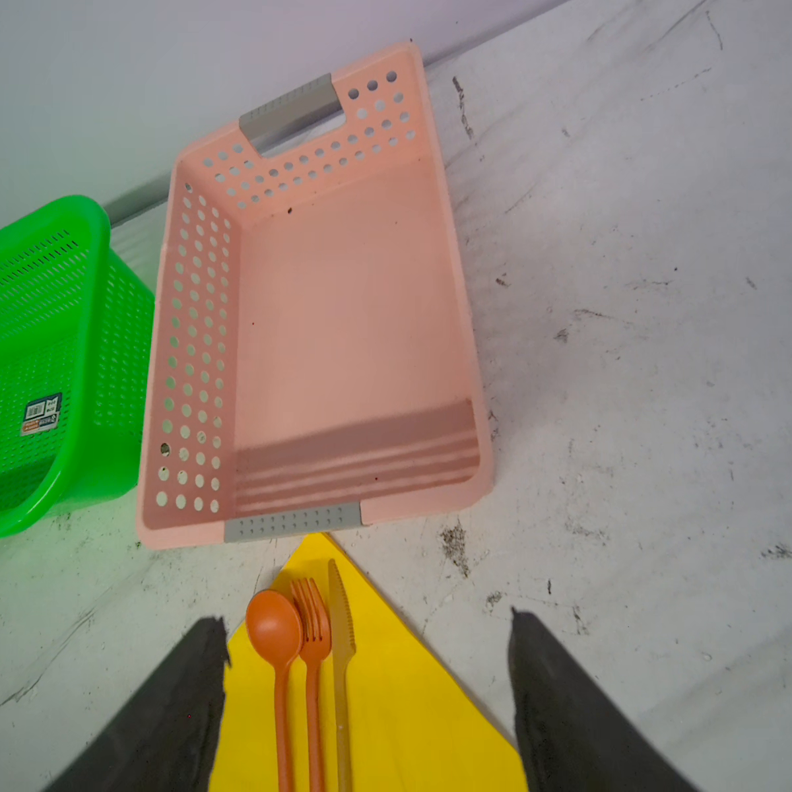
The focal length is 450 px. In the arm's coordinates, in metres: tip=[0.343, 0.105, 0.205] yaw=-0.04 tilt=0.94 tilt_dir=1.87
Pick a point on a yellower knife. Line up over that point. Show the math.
Yellower knife: pixel (338, 606)
Spot straight below the gripper: (492, 602)
Gap right in the image ≈ -0.093 m
Gap up in the image ≈ -0.002 m
Image right, in the arm's axes = (cos(yaw), sin(yaw)) = (cos(-0.04), sin(-0.04)) = (0.999, -0.040)
Image up, in the arm's axes = (-sin(yaw), cos(yaw)) = (0.040, 0.999)
Move = gap right × image right + gap up × image up = -0.093 × (0.999, -0.040) + (-0.002) × (0.040, 0.999) = (-0.093, 0.002) m
New position = tip + move = (0.343, 0.105) + (-0.093, 0.002) = (0.250, 0.107) m
Distance to move = √((-0.093)² + 0.002²) = 0.093 m
Lined up already (within 0.02 m)? 0.093 ≥ 0.02, so no
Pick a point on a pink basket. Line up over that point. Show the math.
Pink basket: pixel (317, 422)
Spot straight below the gripper: (492, 602)
Gap right in the image ≈ -0.112 m
Gap up in the image ≈ 0.114 m
Image right, in the arm's axes = (cos(yaw), sin(yaw)) = (cos(-0.04), sin(-0.04)) = (0.999, -0.040)
Image up, in the arm's axes = (-sin(yaw), cos(yaw)) = (0.040, 0.999)
Move = gap right × image right + gap up × image up = -0.112 × (0.999, -0.040) + 0.114 × (0.040, 0.999) = (-0.107, 0.118) m
New position = tip + move = (0.343, 0.105) + (-0.107, 0.118) = (0.236, 0.223) m
Distance to move = √((-0.107)² + 0.118²) = 0.159 m
Lined up already (within 0.02 m)? 0.159 ≥ 0.02, so no
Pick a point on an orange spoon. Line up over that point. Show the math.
Orange spoon: pixel (272, 622)
Spot straight below the gripper: (492, 602)
Gap right in the image ≈ -0.132 m
Gap up in the image ≈ -0.011 m
Image right, in the arm's axes = (cos(yaw), sin(yaw)) = (cos(-0.04), sin(-0.04)) = (0.999, -0.040)
Image up, in the arm's axes = (-sin(yaw), cos(yaw)) = (0.040, 0.999)
Move = gap right × image right + gap up × image up = -0.132 × (0.999, -0.040) + (-0.011) × (0.040, 0.999) = (-0.132, -0.006) m
New position = tip + move = (0.343, 0.105) + (-0.132, -0.006) = (0.211, 0.099) m
Distance to move = √((-0.132)² + (-0.006)²) = 0.132 m
Lined up already (within 0.02 m)? 0.132 ≥ 0.02, so no
